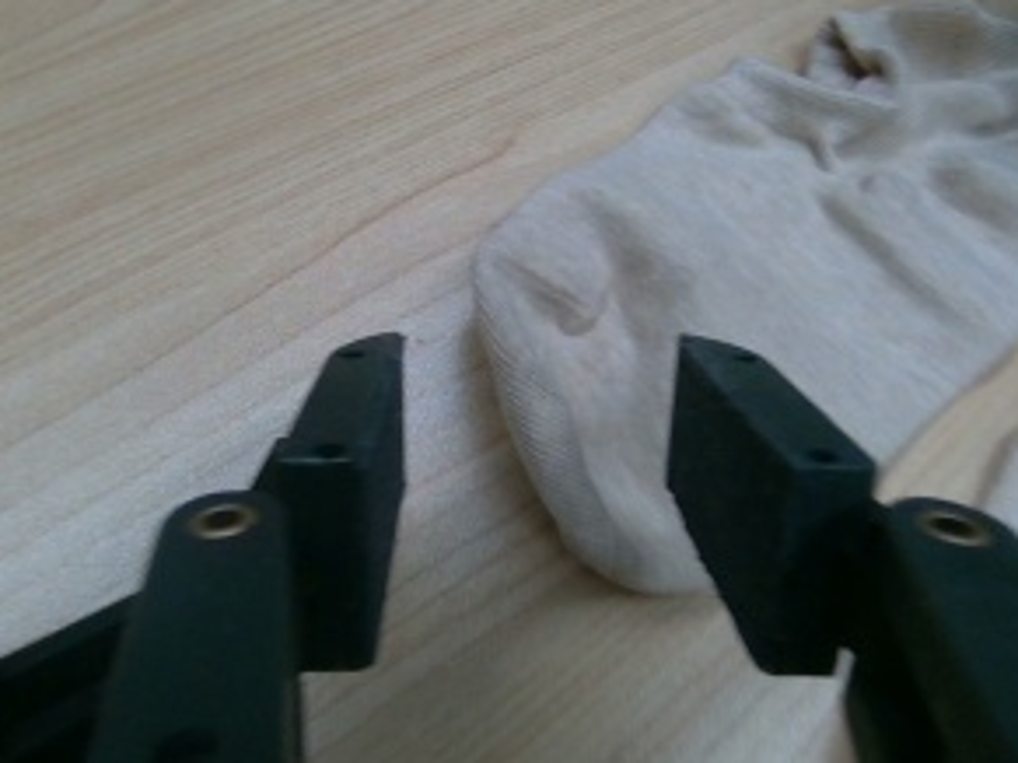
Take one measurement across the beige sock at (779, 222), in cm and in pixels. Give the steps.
Actual size ~ 8.5 cm
Edges: (690, 93), (919, 424)
Size in the image = sqrt((919 - 690)**2 + (424 - 93)**2) = 402 px
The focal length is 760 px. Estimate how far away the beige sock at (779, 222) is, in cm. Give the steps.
Distance = focal length * actual size / size in the image = 760 * 8.5 / 402 = 16.1 cm
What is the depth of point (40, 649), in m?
0.06
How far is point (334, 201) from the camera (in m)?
0.15
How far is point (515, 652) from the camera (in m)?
0.11
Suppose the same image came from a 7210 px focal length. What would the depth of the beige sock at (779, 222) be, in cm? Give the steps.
Distance = focal length * actual size / size in the image = 7210 * 8.5 / 402 = 152.5 cm
